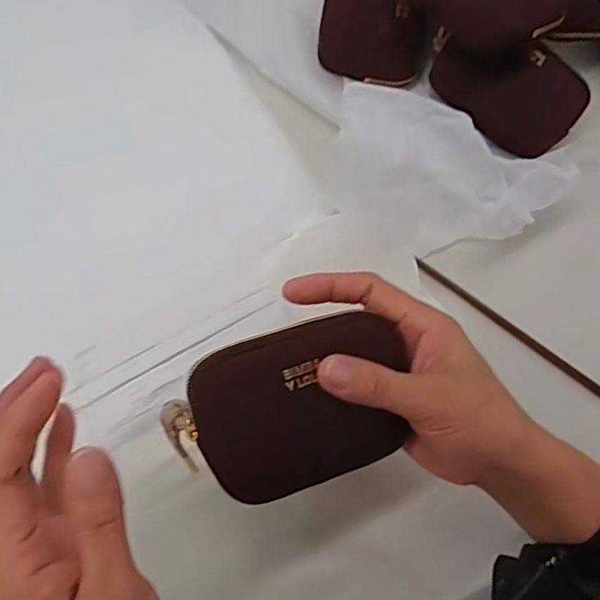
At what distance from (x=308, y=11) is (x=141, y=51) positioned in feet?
0.460

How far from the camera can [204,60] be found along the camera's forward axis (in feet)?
1.606

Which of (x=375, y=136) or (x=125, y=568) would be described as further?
(x=375, y=136)

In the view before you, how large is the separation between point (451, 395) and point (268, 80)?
316mm

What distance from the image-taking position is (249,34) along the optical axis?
49.4 cm

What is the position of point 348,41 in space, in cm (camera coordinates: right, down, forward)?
(3.9, -19.9, 47.3)

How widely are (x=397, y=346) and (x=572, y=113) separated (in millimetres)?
273

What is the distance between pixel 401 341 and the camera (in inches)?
11.97

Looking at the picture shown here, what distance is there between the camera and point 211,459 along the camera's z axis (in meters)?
0.279

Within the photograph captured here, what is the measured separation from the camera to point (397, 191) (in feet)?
1.424

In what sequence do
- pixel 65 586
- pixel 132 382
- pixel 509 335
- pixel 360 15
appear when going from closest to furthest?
pixel 65 586 → pixel 132 382 → pixel 509 335 → pixel 360 15

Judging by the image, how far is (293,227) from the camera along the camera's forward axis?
0.437 metres

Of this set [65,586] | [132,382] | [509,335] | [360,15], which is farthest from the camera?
[360,15]

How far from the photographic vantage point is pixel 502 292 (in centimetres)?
42.6

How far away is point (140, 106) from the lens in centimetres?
48.1

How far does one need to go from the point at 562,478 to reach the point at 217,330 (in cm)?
24.0

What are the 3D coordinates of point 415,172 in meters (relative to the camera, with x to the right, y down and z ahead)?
(0.086, -0.092, 0.435)

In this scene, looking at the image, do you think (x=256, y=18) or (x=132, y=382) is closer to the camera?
(x=132, y=382)

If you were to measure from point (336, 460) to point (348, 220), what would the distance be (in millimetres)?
198

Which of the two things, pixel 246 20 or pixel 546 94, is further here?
pixel 246 20

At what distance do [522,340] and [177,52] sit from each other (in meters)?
0.360

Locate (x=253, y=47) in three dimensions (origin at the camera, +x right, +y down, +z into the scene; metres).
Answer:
(-0.037, -0.201, 0.490)

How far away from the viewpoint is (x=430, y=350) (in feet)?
0.952
